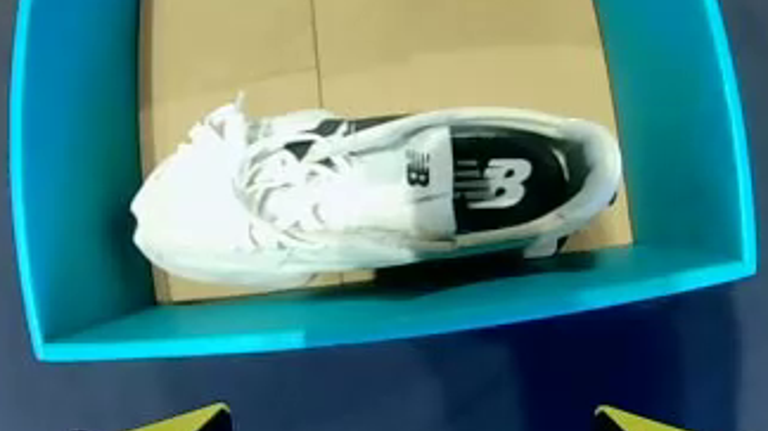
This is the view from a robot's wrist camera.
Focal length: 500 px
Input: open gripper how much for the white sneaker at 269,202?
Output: The white sneaker at 269,202 is approximately 7.3 centimetres in width.
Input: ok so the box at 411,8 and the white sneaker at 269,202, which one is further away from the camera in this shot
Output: As for the box at 411,8 and the white sneaker at 269,202, the farther away is the box.
